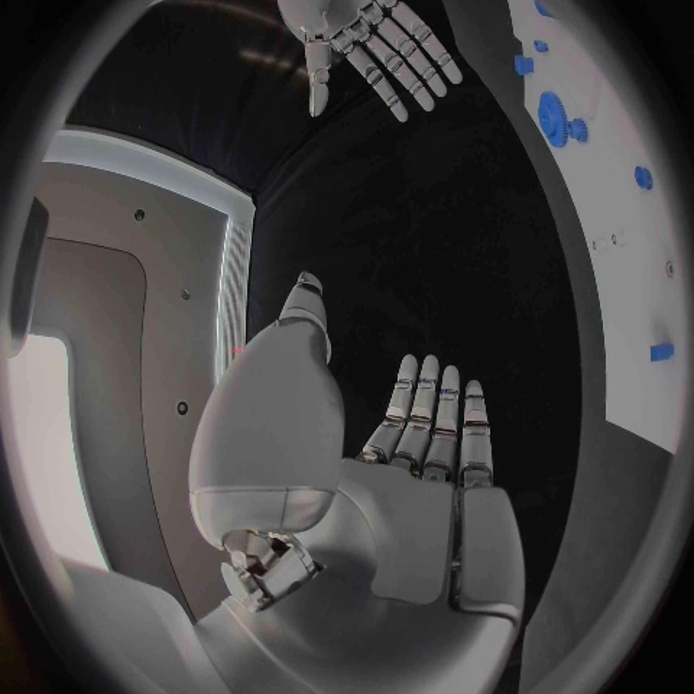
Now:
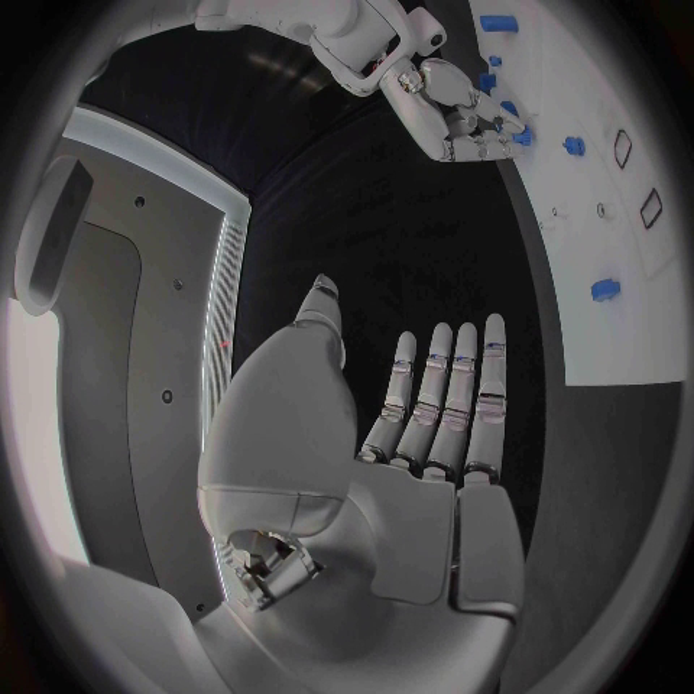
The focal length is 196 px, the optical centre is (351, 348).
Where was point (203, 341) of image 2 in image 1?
[214, 350]
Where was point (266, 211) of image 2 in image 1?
[270, 210]
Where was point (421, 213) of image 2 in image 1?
[439, 207]
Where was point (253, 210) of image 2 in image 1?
[257, 209]
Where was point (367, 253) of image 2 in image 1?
[383, 253]
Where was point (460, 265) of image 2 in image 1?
[484, 266]
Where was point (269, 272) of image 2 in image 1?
[278, 275]
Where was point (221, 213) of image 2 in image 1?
[225, 216]
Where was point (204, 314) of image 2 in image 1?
[214, 322]
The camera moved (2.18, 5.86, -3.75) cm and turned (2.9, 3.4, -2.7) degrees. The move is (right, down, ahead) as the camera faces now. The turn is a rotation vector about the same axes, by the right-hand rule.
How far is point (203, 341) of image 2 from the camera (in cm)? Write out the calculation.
Same point in image 1: (214, 350)
Lens distortion: too large to triangulate
Estimated depth ≈ 111.6 cm
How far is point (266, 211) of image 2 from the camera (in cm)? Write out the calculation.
Same point in image 1: (270, 210)
Lens distortion: too large to triangulate
Estimated depth ≈ 123.8 cm
